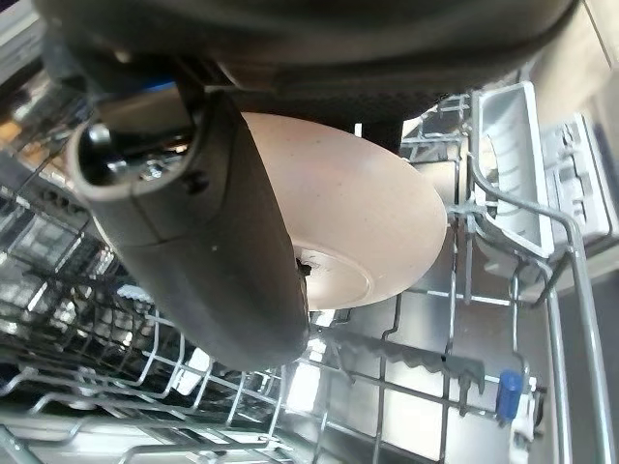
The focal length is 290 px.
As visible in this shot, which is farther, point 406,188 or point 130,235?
point 406,188

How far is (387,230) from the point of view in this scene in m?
0.114

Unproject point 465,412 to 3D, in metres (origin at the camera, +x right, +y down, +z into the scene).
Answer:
(0.101, 0.109, 0.188)

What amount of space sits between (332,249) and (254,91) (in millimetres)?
64

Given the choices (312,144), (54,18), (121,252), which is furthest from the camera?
(312,144)

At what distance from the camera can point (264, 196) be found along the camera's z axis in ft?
0.223

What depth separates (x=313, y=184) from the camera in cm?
10.2

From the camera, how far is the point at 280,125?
0.090 m

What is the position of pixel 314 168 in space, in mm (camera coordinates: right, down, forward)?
(2, -25, 99)

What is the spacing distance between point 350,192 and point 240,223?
0.056 meters

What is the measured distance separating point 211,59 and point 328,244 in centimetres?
7.6

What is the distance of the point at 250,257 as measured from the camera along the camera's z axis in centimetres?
6.2

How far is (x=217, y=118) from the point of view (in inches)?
2.11

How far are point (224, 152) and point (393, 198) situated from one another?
7.1 cm

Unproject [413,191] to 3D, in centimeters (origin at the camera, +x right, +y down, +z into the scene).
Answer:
(3.9, -1.9, 11.0)

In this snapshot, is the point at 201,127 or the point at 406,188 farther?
the point at 406,188

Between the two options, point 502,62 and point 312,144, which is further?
point 312,144

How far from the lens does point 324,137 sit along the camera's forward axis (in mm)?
92

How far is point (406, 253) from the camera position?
0.398 feet

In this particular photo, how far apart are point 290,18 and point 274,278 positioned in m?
0.051

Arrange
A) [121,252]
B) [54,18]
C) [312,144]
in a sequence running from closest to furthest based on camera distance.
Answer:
[54,18], [121,252], [312,144]

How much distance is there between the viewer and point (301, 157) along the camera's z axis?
9.6 centimetres

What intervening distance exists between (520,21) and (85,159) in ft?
0.248
